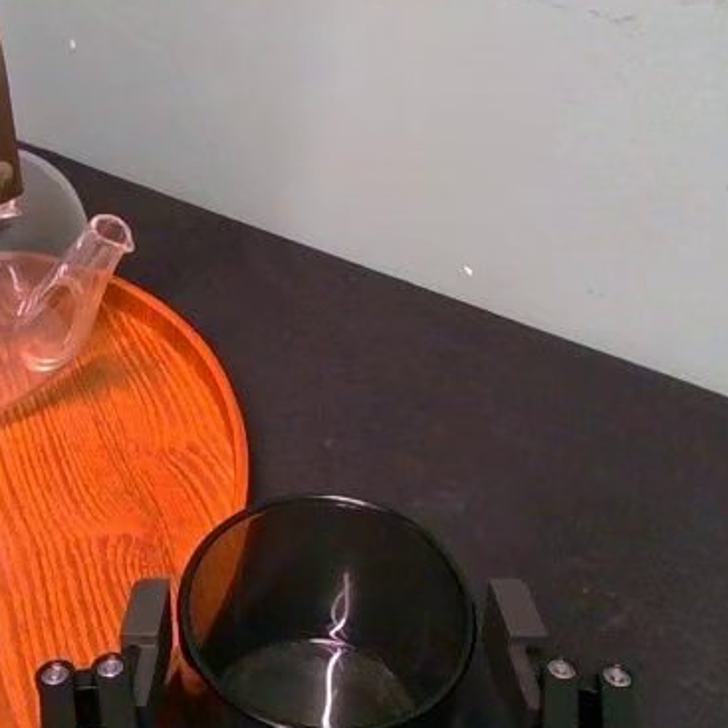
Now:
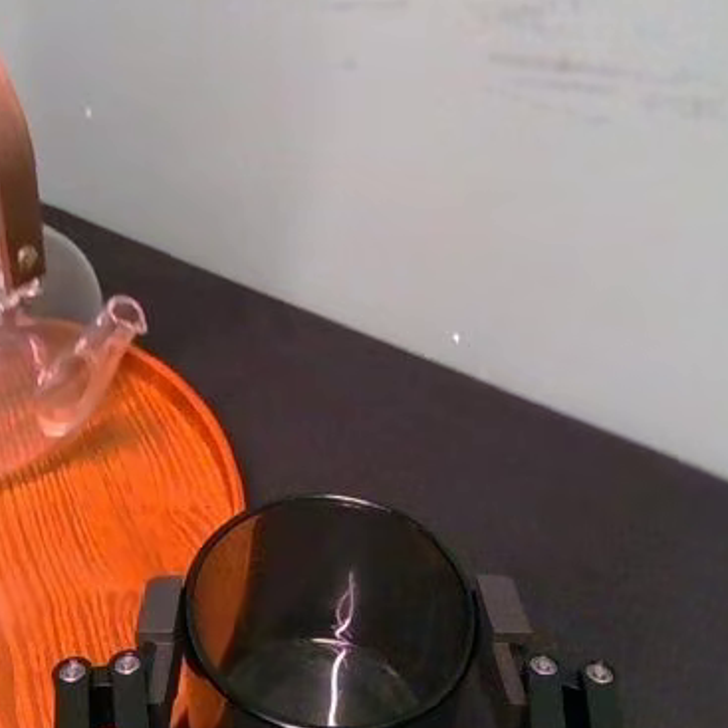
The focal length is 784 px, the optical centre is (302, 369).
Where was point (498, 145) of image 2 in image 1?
[514, 55]
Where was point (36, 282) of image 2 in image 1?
[12, 203]
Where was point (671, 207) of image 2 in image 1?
[705, 114]
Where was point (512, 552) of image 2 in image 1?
[536, 489]
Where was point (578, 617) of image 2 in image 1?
[609, 555]
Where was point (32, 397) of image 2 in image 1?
[14, 331]
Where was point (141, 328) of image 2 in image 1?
[128, 248]
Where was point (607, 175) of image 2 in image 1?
[634, 82]
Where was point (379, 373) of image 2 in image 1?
[387, 309]
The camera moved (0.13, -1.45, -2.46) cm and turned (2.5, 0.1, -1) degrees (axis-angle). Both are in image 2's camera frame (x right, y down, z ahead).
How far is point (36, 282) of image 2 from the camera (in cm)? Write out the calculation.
Same point in image 1: (12, 203)
Lens distortion: small
Without the rotation = (12, 203) rotated by (-2.5, -0.1, 1) degrees = (15, 233)
Disparity in y = 233 - 282 = -49 px
Pixels from centre = 233 - 369 = -136 px
Depth = (focal length * move down - pixels from centre * move ahead) / disparity = (784 * (-1.45) - (-136) * (-2.46)) / (-49) = (-1136.8 - 334.56) / (-49) = -1471.36 / (-49) = 30.0 cm
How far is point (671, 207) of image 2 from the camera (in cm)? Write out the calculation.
Same point in image 1: (705, 114)
Lens distortion: small
Without the rotation = (705, 114) rotated by (-2.5, -0.1, 1) degrees = (702, 158)
Disparity in y = 158 - 207 = -49 px
Pixels from centre = 158 - 369 = -211 px
Depth = (focal length * move down - pixels from centre * move ahead) / disparity = (784 * (-1.45) - (-211) * (-2.46)) / (-49) = (-1136.8 - 519.06) / (-49) = -1655.86 / (-49) = 33.8 cm
